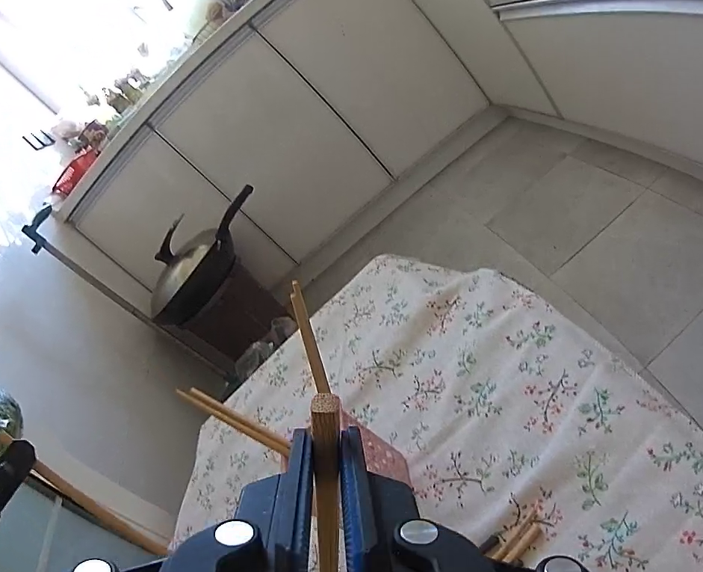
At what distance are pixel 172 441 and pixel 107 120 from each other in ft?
4.549

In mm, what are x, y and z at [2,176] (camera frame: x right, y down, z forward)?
(-1036, -361, 1067)

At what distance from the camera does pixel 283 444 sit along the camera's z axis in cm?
40.7

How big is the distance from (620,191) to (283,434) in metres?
0.819

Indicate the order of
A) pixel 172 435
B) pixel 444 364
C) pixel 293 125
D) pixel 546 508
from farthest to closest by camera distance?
1. pixel 293 125
2. pixel 172 435
3. pixel 444 364
4. pixel 546 508

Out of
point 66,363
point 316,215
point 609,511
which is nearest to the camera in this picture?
point 609,511

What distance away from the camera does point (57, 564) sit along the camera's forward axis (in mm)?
447

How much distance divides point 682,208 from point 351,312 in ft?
2.147

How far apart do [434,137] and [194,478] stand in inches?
46.04

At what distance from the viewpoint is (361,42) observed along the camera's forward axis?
1199 millimetres

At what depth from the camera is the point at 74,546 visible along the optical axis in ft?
1.615

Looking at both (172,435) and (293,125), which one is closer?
(172,435)

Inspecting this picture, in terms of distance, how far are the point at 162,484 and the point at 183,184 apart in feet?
2.765

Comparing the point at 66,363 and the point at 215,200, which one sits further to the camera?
the point at 215,200

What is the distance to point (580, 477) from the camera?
300mm

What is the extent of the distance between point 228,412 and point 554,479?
29.7cm

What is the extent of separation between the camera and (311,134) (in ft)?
4.262

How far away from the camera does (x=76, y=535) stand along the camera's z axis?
51.2cm

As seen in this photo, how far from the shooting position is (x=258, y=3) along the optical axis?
1.090 m

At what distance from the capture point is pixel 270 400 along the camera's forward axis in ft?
2.175

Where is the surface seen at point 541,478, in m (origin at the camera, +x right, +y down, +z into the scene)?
(0.154, 0.149, 0.321)

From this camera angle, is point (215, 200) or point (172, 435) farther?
point (215, 200)

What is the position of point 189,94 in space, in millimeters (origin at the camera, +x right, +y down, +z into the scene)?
(-448, -551, 1170)
